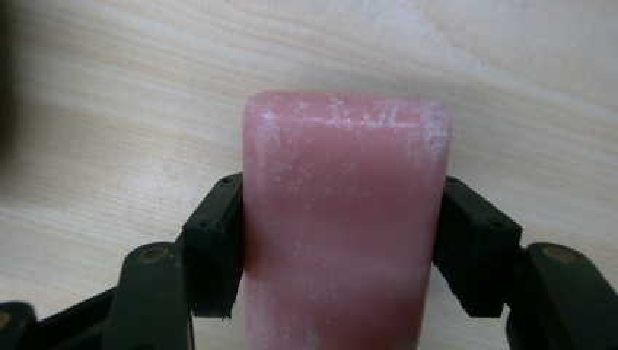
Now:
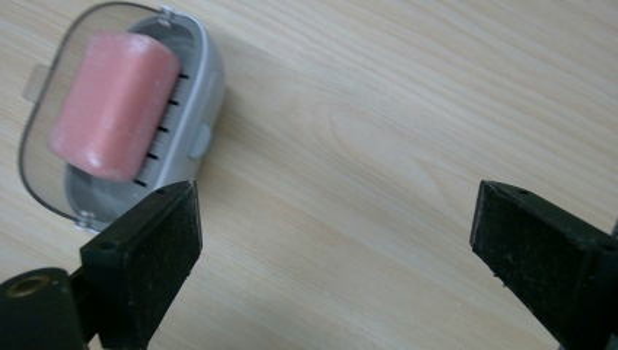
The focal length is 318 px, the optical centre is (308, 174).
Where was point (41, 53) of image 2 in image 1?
out of view
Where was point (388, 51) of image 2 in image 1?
out of view
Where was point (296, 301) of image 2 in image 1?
hidden
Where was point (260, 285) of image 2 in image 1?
hidden
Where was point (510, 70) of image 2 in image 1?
out of view
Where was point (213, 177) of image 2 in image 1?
[35, 119]
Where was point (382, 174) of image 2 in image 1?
[307, 25]
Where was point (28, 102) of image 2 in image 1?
out of view
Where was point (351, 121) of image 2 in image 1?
out of view
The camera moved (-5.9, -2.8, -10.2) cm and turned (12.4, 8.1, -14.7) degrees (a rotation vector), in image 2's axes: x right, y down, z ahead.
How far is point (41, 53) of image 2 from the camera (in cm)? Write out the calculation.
In image 1: out of view, so can't triangulate
Estimated depth: about 22.5 cm
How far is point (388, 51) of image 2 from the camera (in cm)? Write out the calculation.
In image 1: out of view, so can't triangulate
Estimated depth: about 22.9 cm
